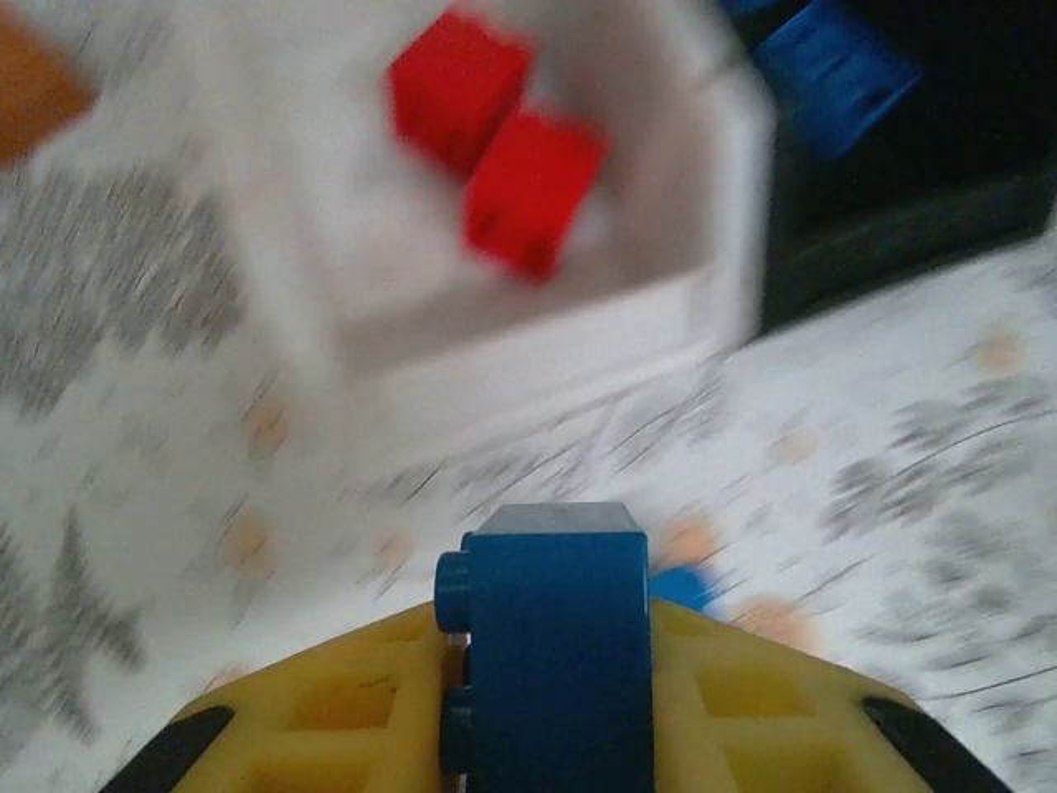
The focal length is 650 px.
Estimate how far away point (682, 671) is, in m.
0.069
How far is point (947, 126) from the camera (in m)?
0.222
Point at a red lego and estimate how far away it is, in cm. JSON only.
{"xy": [540, 164], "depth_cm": 19.3}
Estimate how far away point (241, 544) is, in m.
0.185
